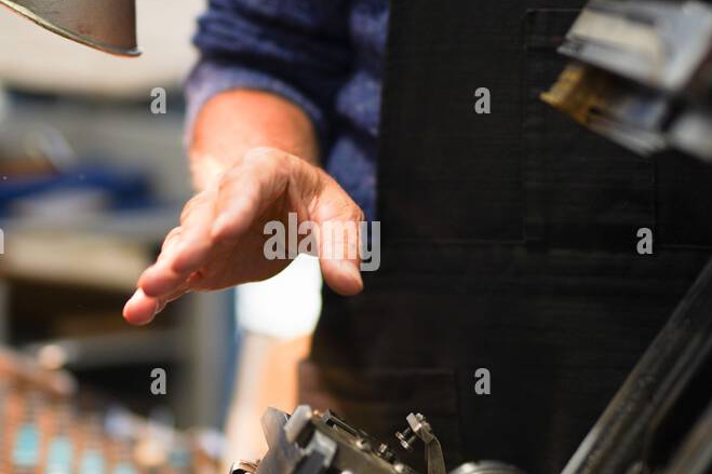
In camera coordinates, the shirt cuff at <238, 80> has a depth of 134 centimeters.
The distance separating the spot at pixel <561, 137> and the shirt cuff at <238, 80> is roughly 25 centimeters.
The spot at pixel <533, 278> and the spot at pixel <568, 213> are 5 centimeters apart.
